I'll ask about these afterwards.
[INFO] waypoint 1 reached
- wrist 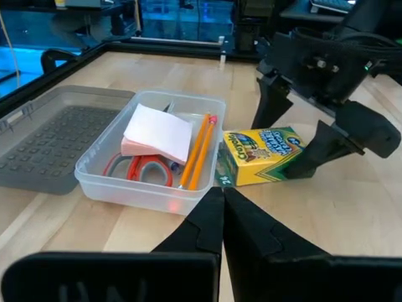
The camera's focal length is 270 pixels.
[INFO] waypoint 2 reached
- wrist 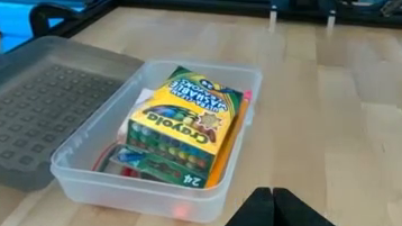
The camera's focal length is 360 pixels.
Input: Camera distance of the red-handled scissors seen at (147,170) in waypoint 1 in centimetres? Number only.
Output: 30.2
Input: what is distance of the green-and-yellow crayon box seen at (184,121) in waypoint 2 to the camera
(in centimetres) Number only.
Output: 29.4
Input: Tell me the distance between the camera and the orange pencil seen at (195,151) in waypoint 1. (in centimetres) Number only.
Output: 33.5
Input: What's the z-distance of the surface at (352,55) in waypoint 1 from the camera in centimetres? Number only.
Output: 24.2
